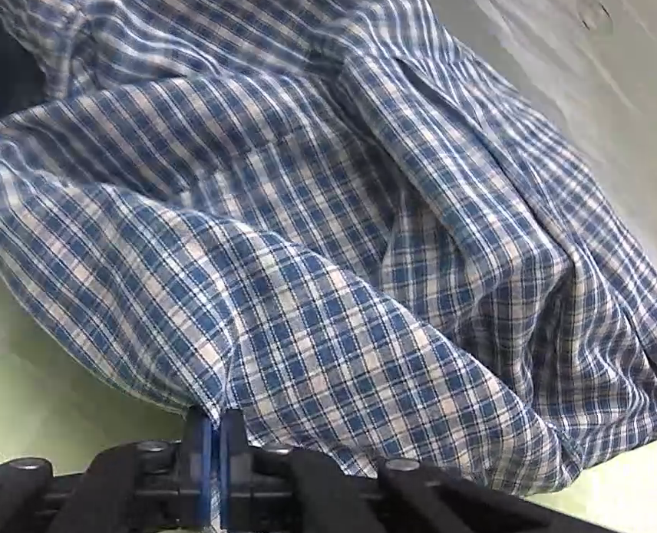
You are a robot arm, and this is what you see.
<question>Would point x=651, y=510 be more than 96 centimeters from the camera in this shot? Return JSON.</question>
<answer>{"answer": false}</answer>
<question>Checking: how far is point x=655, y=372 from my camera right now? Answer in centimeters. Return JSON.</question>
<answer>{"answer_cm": 24.3}</answer>
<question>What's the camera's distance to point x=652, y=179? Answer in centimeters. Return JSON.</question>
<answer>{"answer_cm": 51.5}</answer>
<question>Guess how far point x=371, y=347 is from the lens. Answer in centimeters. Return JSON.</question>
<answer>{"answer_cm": 18.6}</answer>
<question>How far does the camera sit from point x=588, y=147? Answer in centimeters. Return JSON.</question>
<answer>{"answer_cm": 52.0}</answer>
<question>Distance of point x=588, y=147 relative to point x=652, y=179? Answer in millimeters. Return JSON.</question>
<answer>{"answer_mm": 79}</answer>
